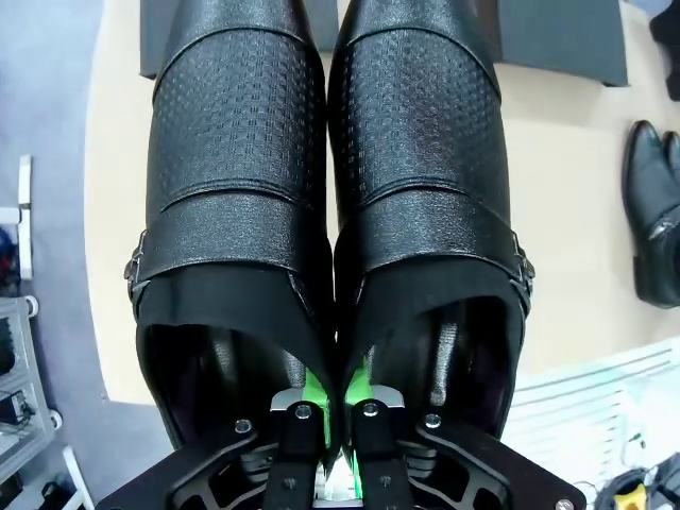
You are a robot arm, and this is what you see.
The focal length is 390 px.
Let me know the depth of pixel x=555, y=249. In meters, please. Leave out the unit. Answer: 0.440
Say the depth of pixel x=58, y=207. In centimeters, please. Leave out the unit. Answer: 125.9
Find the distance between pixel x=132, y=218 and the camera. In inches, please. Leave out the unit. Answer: 15.8
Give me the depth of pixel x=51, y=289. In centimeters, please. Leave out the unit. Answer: 126.9
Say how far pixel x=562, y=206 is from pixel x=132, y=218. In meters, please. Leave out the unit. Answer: 0.530
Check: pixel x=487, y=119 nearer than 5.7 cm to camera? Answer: No
